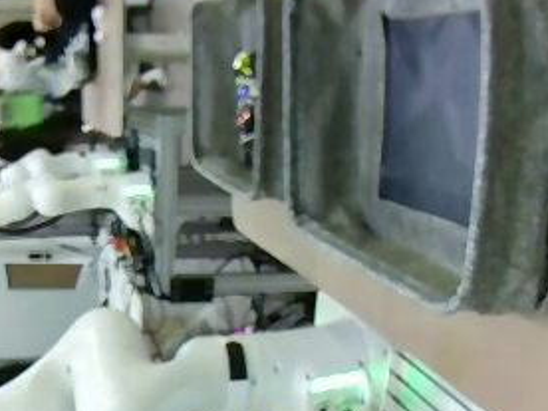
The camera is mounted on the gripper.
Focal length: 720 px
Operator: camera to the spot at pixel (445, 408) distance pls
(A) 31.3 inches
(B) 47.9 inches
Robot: A
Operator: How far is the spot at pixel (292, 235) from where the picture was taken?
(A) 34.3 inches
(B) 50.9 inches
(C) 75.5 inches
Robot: A
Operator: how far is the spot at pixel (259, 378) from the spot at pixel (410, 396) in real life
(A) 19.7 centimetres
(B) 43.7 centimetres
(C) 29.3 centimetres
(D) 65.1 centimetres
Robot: A
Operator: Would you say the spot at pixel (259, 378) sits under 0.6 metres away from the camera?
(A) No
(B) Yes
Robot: A
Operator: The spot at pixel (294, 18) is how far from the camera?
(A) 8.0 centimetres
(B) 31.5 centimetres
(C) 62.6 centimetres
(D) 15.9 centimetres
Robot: C
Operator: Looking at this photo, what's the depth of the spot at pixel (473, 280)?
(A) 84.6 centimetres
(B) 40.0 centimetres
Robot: B
